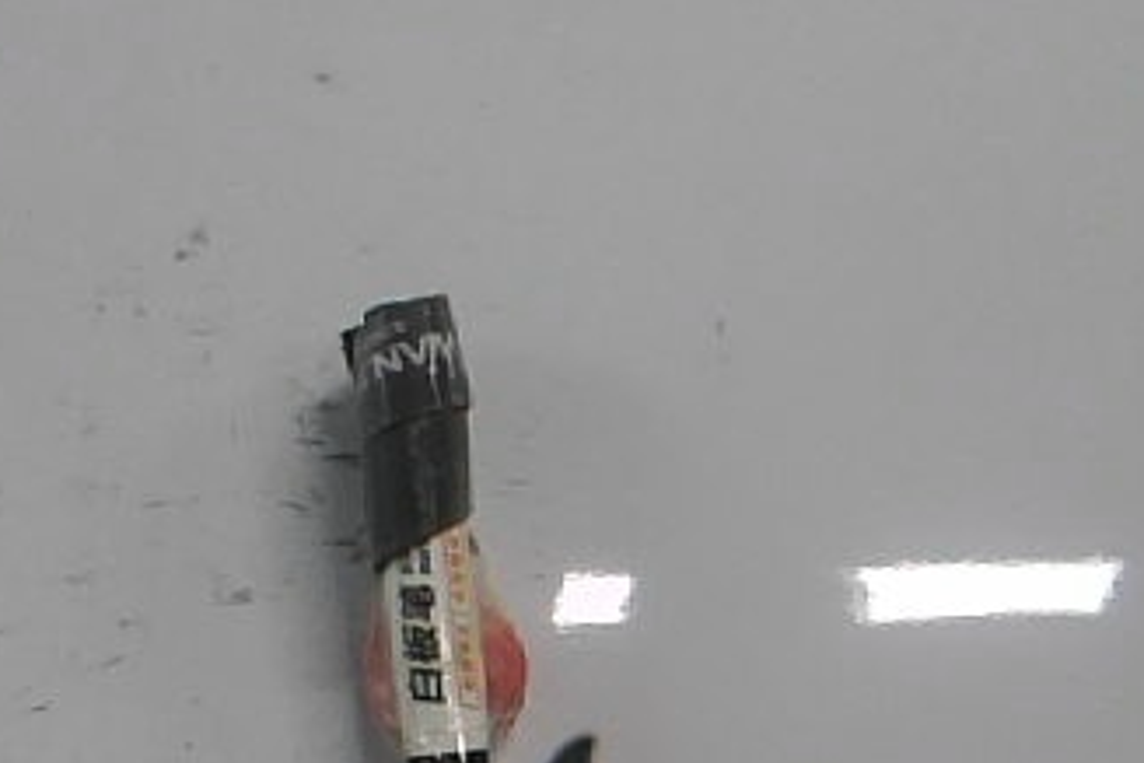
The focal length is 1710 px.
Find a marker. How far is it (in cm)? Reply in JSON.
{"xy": [404, 351], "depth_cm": 30.1}
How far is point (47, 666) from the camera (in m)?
0.324
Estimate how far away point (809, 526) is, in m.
0.331
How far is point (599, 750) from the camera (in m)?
0.325
